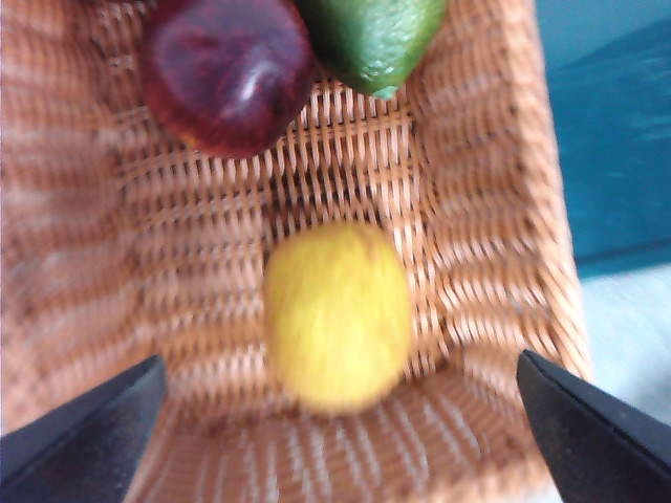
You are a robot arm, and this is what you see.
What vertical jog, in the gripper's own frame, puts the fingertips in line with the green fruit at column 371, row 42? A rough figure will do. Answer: Up: 8 centimeters
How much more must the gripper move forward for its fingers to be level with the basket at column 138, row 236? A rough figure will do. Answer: Roughly 9 centimeters
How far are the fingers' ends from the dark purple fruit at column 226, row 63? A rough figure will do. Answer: Roughly 10 centimeters
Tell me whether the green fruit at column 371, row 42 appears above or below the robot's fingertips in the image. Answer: Above
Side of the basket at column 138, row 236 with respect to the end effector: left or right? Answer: Left
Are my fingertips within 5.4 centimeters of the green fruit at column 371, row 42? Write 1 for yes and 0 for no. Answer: 0
